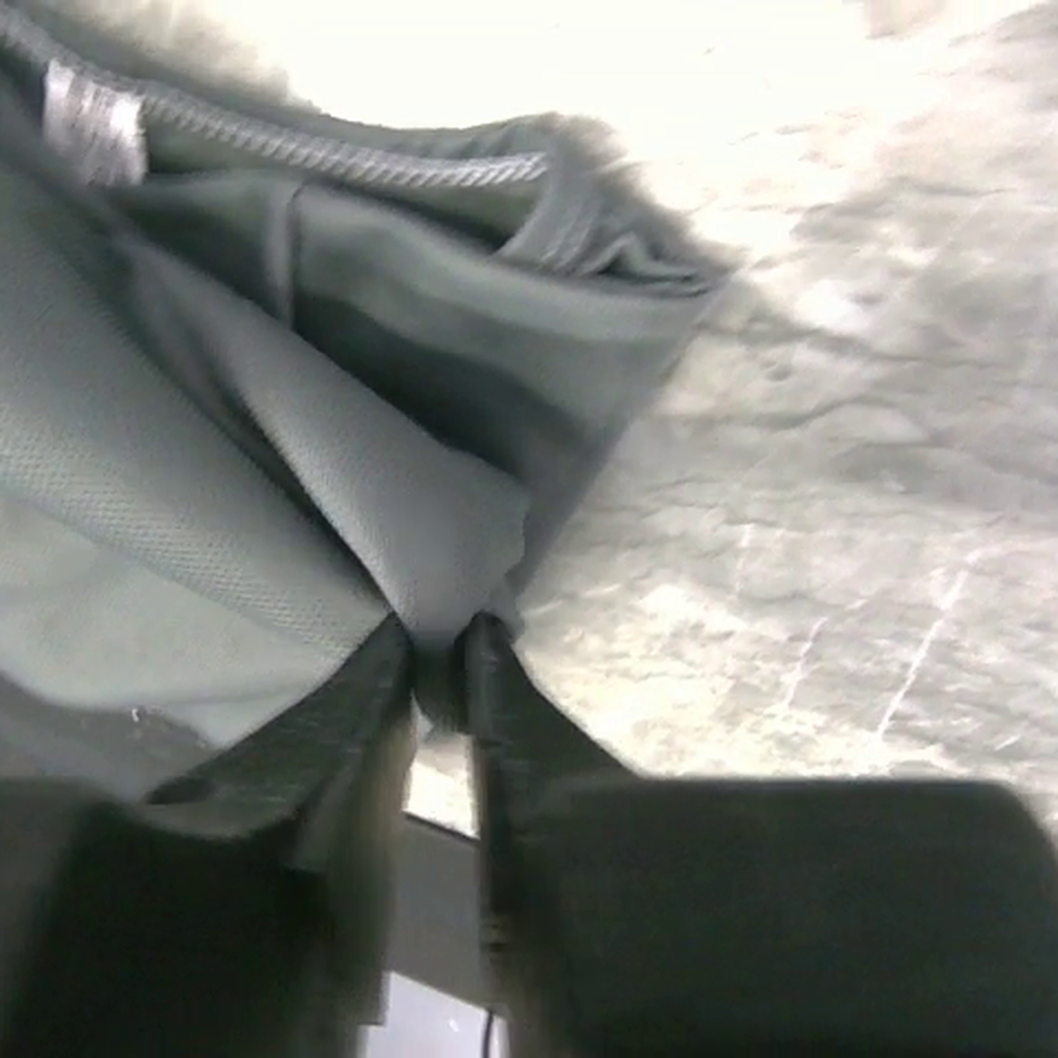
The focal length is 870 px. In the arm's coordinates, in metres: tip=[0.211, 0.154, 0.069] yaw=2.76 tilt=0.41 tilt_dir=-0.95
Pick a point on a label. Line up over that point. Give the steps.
Label: at (93, 126)
Where the gripper would land: (528, 479)
Error right in the image ~ -0.101 m
Error up in the image ~ 0.063 m
Image right, in the arm's axes = (cos(yaw), sin(yaw)) = (cos(2.76), sin(2.76)) = (-0.928, 0.372)
Image up, in the arm's axes = (-sin(yaw), cos(yaw)) = (-0.372, -0.928)
Move = error right * image right + error up * image up = -0.101 * (-0.928, 0.372) + 0.063 * (-0.372, -0.928) = (0.070, -0.096) m
New position = tip + move = (0.211, 0.154) + (0.070, -0.096) = (0.281, 0.058) m
Distance to move = sqrt(0.070**2 + (-0.096)**2) = 0.119 m
Lined up before the move (within 0.02 m)? 0.119 >= 0.02, so no
